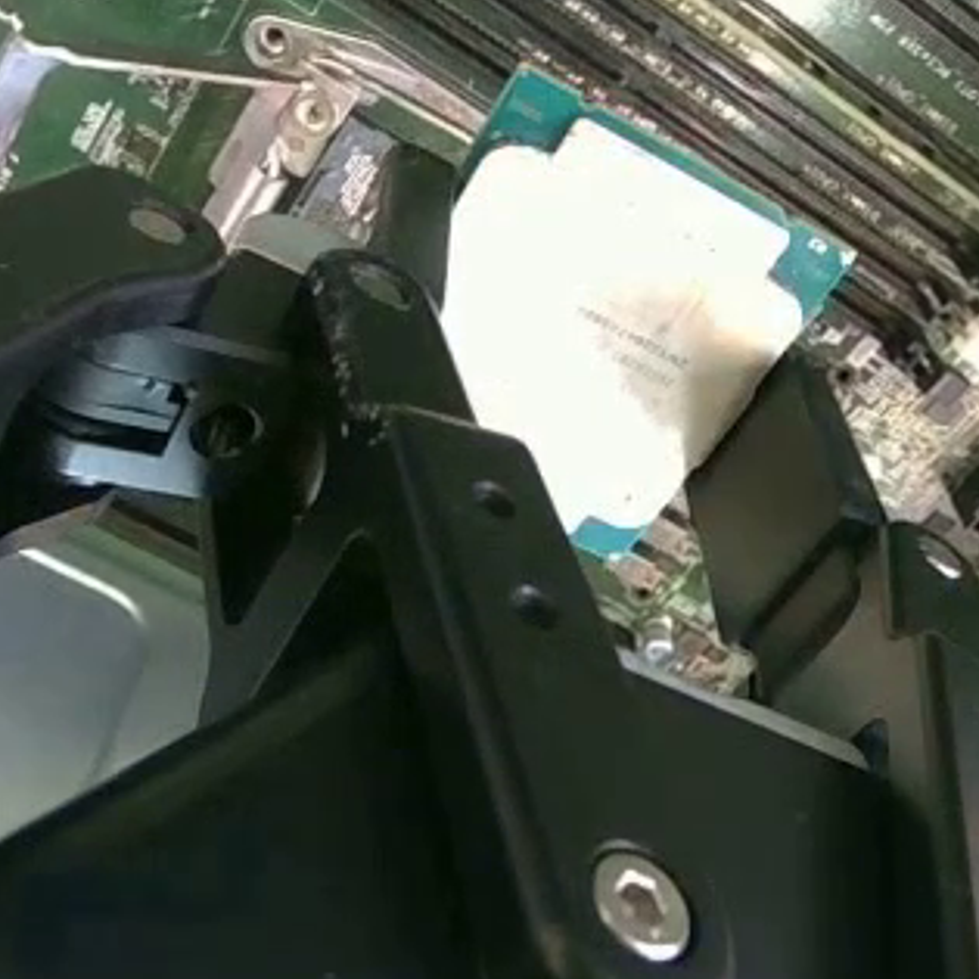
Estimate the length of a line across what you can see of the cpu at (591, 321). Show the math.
Physical span ≈ 4.1 cm
Endpoints: (450, 231), (736, 414)
Span in pixels = sqrt((736 - 450)^2 + (414 - 231)^2) = 340 px
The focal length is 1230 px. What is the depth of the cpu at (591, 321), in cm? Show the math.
Distance from the camera = focal length * physical span / span in pixels = 1230 * 4.1 / 340 = 14.8 cm
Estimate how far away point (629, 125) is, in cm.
13.5
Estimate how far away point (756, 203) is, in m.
0.14
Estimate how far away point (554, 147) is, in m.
0.13
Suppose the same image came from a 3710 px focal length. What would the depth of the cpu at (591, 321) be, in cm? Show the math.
Distance from the camera = focal length * physical span / span in pixels = 3710 * 4.1 / 340 = 44.7 cm
